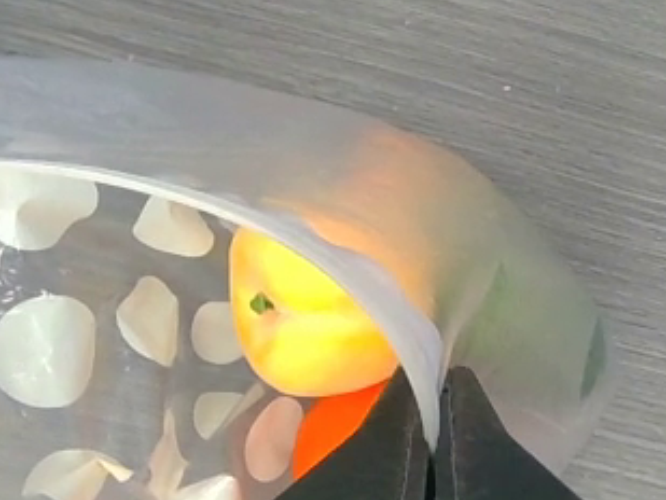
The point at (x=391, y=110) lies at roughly 374 mm from the camera.
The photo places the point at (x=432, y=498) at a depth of 91 mm.
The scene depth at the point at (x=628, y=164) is 362 mm.
